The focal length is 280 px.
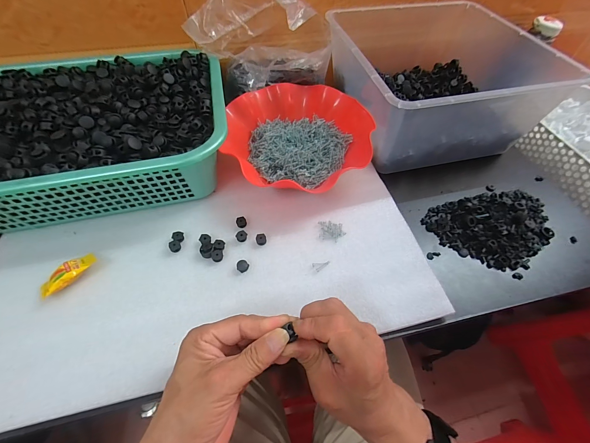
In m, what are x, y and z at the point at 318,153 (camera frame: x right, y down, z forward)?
(0.036, -0.103, 0.413)

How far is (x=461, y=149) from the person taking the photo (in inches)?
16.58

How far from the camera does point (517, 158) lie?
45.3cm

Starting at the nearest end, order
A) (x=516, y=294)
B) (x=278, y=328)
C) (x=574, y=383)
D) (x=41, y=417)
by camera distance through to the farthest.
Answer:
(x=278, y=328), (x=41, y=417), (x=516, y=294), (x=574, y=383)

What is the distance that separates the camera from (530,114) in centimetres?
38.6

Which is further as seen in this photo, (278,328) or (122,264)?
(122,264)

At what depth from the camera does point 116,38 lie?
0.44m

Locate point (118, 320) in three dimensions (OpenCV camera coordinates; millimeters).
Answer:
(-190, 106, 308)

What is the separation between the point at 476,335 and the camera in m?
0.74

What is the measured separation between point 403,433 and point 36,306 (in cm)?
39.5

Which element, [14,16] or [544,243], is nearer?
[544,243]

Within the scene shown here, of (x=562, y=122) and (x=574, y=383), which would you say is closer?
(x=562, y=122)

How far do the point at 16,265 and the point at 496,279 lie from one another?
58.0 centimetres

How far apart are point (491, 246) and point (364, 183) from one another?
185mm

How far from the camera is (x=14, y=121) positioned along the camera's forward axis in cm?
37.9

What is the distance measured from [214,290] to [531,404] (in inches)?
43.58

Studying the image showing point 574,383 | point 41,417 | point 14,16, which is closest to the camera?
point 41,417

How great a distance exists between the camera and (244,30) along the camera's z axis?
45.9 centimetres

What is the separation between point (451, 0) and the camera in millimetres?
495

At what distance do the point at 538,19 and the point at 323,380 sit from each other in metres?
0.78

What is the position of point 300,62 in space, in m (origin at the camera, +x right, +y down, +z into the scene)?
(0.009, -0.255, 0.434)

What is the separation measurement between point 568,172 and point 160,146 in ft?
2.16

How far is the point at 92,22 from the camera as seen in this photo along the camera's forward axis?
0.42 m
